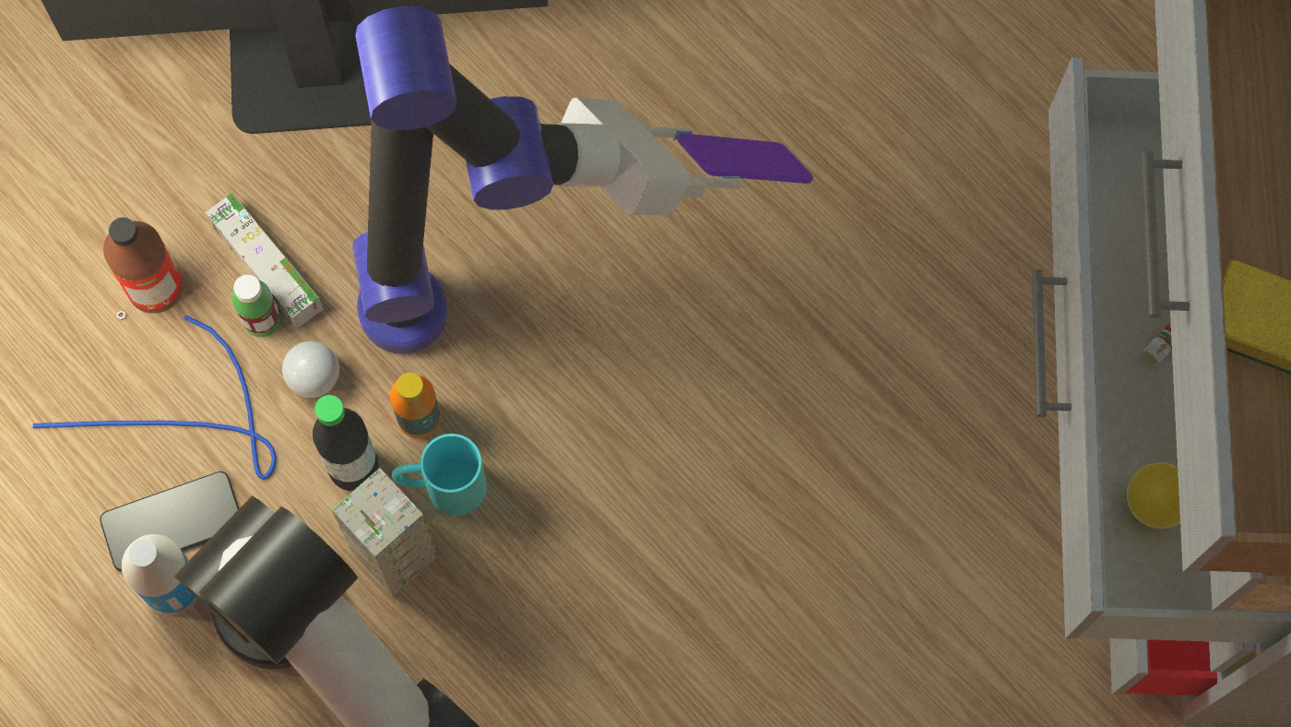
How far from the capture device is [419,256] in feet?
8.00

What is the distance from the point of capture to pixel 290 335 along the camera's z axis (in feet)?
8.66

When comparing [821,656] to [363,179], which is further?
[363,179]

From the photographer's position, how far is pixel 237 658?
2.52 m

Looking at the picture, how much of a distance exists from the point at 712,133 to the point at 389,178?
63.2 centimetres

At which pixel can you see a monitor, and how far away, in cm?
(259, 57), 274.5 cm

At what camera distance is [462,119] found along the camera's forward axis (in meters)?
2.09

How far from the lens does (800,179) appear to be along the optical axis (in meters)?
2.44

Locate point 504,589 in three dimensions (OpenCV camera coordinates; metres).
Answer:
(-0.163, 0.262, 2.544)

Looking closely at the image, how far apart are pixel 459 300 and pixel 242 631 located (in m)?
0.62

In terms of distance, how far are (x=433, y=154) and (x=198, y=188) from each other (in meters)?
0.29

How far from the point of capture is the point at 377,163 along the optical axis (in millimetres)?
2193

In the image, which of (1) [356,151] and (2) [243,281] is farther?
(1) [356,151]

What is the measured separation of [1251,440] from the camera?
195.8 cm

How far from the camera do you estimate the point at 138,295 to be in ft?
8.49

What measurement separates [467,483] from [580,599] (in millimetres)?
192

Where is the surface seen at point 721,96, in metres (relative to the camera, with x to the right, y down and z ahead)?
(0.095, -0.334, 2.747)
